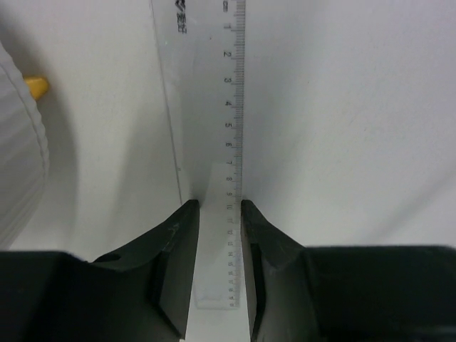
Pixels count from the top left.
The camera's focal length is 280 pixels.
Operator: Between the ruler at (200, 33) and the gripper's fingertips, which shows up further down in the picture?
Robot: the gripper's fingertips
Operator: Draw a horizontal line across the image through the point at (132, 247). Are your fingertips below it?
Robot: no
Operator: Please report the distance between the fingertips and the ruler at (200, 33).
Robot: 8.3 centimeters
